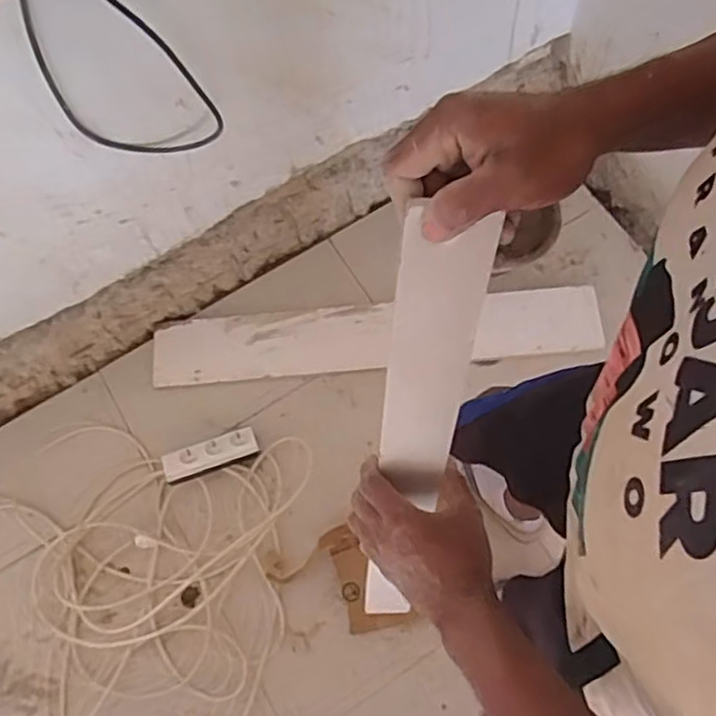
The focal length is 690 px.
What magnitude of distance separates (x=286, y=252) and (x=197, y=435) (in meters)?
0.484

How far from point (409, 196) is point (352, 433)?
1.188 metres

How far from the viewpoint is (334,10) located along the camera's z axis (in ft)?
3.600

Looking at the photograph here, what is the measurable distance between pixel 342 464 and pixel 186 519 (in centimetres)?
34.2

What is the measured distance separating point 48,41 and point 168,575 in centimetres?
99.1

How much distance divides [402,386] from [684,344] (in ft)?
0.834

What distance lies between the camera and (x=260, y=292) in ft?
5.407

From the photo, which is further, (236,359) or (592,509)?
(236,359)

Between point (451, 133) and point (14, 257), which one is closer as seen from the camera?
point (451, 133)

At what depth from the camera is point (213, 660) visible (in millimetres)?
1378

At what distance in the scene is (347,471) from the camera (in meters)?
1.494

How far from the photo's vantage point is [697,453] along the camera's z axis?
0.219 meters

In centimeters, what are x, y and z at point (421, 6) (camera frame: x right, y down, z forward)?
(11.4, -62.5, 119.8)

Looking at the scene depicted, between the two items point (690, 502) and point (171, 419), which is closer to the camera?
point (690, 502)

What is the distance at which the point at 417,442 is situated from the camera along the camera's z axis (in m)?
0.542

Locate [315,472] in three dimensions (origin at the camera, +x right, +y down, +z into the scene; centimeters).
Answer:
(-9.0, 24.3, 148.2)

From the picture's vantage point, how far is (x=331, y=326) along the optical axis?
5.258 ft

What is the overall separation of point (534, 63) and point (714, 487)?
160.9 centimetres

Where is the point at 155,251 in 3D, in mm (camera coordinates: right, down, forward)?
(-406, -215, 1401)

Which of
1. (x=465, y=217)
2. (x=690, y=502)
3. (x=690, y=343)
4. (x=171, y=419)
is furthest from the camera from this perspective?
(x=171, y=419)

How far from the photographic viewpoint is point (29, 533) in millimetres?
1502

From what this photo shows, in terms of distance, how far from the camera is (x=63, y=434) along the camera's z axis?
1595 mm

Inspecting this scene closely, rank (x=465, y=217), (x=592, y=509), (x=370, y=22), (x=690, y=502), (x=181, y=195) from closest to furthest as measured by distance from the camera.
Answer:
(x=690, y=502), (x=592, y=509), (x=465, y=217), (x=370, y=22), (x=181, y=195)
